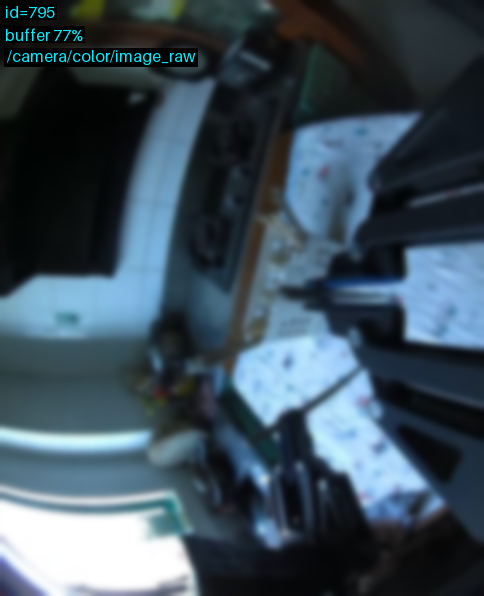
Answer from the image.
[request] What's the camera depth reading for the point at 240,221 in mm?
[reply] 738 millimeters
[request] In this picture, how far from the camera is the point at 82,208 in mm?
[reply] 693 millimeters
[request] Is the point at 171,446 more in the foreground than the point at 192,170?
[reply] Yep
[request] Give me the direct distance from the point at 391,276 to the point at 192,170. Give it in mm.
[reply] 1119 millimeters
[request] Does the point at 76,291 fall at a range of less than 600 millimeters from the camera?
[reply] Nope
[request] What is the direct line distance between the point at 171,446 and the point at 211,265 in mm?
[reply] 778 millimeters
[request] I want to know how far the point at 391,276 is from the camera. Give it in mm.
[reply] 62 millimeters
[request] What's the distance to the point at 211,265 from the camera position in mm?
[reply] 872 millimeters
